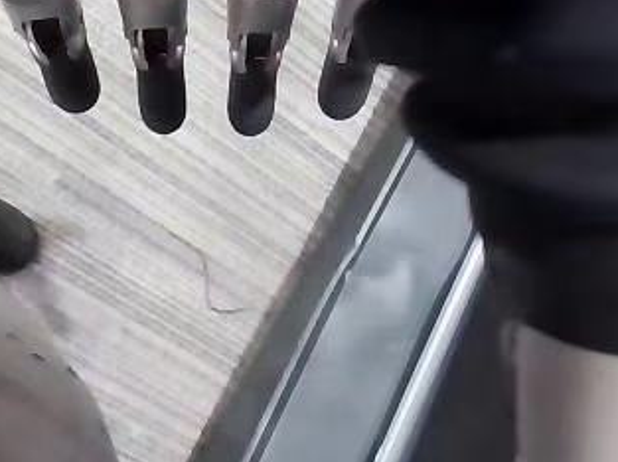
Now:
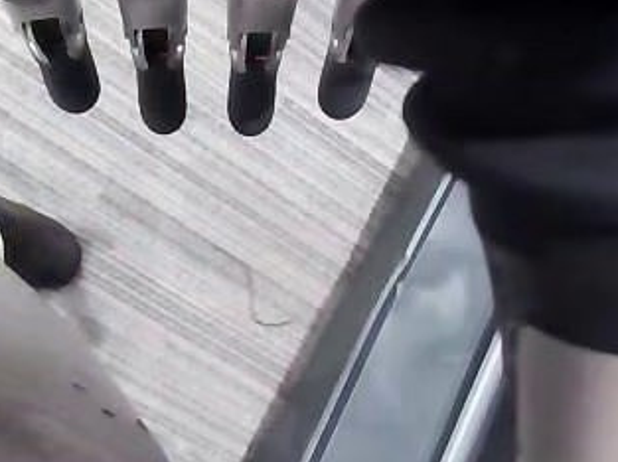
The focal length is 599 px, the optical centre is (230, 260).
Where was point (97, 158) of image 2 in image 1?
[55, 144]
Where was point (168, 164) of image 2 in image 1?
[127, 152]
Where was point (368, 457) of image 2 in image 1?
[314, 438]
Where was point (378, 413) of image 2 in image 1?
[325, 397]
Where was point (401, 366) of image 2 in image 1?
[348, 352]
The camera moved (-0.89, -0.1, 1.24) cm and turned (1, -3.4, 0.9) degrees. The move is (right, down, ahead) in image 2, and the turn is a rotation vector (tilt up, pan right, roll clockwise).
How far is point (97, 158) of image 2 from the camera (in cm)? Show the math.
Same point in image 1: (55, 144)
Lens distortion: small
Without the rotation = (55, 144) rotated by (-1, 3.4, -0.9) degrees = (92, 159)
Disparity in x = 92 − 97 = -5 px, too small to triangulate
Depth ≈ 60.4 cm
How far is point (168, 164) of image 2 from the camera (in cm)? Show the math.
Same point in image 1: (127, 152)
Lens distortion: small
Without the rotation = (127, 152) rotated by (-1, 3.4, -0.9) degrees = (162, 165)
Disparity in x = 162 − 168 = -6 px, too small to triangulate
Depth ≈ 62.6 cm
